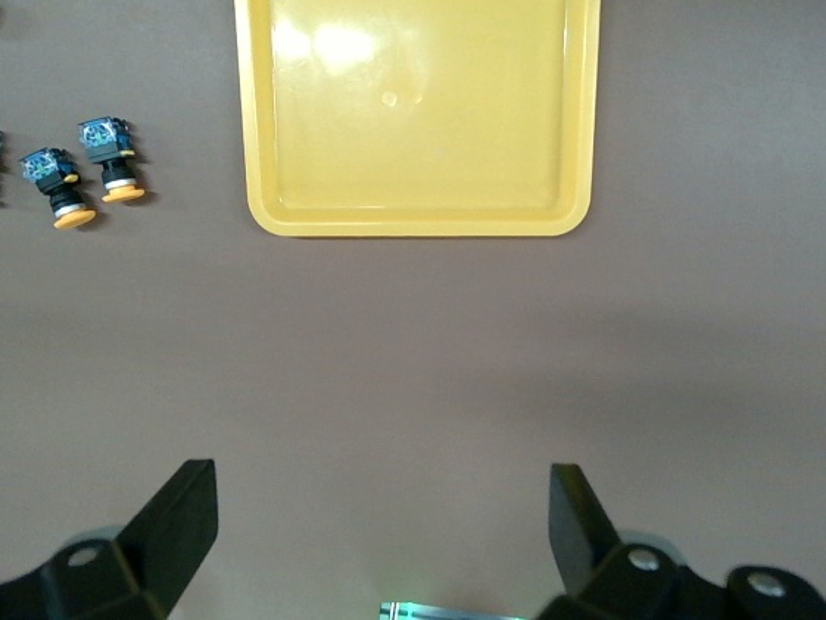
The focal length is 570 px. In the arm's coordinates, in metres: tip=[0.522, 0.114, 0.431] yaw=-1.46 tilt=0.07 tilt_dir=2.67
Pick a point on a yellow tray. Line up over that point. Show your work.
Yellow tray: pixel (417, 223)
Spot straight below the gripper: (428, 252)
Gap right in the image ~ -0.011 m
Gap up in the image ~ 0.031 m
Image right, in the arm's axes = (cos(yaw), sin(yaw)) = (cos(-1.46), sin(-1.46)) = (0.111, -0.994)
Image up, in the arm's axes = (-sin(yaw), cos(yaw)) = (0.994, 0.111)
Move = gap right * image right + gap up * image up = -0.011 * (0.111, -0.994) + 0.031 * (0.994, 0.111) = (0.030, 0.014) m
Target = tip + move = (0.522, 0.114) + (0.030, 0.014) = (0.552, 0.128) m
Distance to move = sqrt(0.030**2 + 0.014**2) = 0.033 m
Lined up before the move (within 0.02 m)? 0.033 >= 0.02, so no
